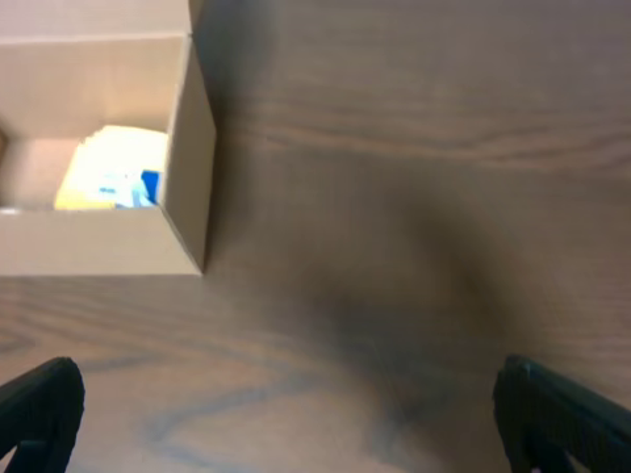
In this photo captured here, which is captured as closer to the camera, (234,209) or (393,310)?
(393,310)

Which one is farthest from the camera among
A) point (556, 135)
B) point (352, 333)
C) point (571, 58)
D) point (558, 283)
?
point (571, 58)

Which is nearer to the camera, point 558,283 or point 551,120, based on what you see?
point 558,283

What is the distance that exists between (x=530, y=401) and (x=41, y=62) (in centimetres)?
35.1

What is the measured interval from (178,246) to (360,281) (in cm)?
12.8

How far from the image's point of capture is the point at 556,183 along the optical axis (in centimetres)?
34.6

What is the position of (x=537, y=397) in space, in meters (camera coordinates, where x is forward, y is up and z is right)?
(0.082, -0.030, 0.041)

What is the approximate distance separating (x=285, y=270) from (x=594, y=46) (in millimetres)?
367

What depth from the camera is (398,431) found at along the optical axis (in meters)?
0.26

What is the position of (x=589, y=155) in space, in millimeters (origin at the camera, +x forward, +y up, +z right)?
(360, 66, 221)

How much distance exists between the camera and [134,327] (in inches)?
11.14

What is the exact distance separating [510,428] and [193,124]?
25.4 cm

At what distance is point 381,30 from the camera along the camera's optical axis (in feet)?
1.40

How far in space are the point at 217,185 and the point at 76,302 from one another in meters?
0.14

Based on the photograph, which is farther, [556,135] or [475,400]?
[556,135]

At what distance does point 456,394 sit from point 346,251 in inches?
4.62

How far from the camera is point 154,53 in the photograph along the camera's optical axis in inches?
11.12

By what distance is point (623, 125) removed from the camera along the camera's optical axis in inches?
14.78

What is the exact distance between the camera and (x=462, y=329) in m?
0.29

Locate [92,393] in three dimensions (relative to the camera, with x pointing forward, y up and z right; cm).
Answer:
(26.3, -10.1, -14.3)

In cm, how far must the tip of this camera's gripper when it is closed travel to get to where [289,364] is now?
18.8

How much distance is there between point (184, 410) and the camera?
0.855 ft

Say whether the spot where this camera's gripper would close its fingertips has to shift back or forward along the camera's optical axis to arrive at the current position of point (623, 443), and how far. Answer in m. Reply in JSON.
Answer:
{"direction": "back", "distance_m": 0.029}

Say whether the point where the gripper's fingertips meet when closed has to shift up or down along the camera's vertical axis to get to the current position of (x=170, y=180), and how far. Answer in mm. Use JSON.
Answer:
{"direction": "up", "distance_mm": 65}

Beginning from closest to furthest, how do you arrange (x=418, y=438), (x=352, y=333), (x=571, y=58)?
(x=418, y=438) → (x=352, y=333) → (x=571, y=58)

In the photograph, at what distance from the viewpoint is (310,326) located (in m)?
0.29

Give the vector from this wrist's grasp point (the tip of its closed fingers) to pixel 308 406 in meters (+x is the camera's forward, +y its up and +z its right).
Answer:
(0.170, -0.071, 0.002)
